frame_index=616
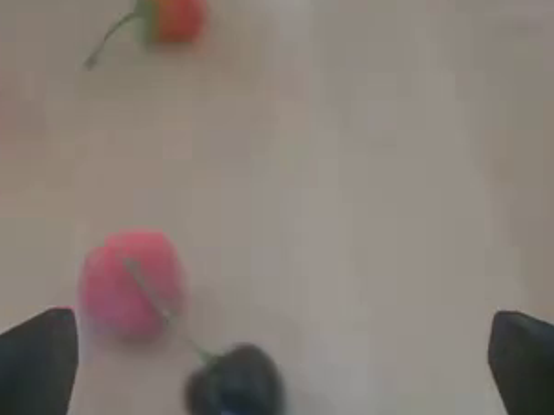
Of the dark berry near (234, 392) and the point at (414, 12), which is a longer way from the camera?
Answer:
the point at (414, 12)
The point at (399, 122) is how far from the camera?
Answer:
20.9 cm
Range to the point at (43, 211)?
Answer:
18.8 cm
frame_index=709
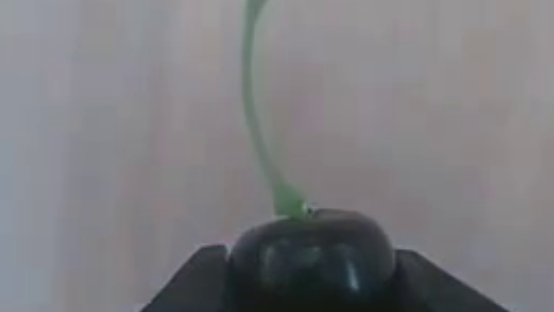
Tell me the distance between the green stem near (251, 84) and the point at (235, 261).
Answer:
5.5 cm
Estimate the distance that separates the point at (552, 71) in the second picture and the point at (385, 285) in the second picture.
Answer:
6.3 cm
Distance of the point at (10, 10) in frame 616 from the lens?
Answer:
24.5 cm
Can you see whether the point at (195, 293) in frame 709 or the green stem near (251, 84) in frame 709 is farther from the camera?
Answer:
the green stem near (251, 84) in frame 709
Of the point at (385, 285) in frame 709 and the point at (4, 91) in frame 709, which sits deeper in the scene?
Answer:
the point at (4, 91) in frame 709
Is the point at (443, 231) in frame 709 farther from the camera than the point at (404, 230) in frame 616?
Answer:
no
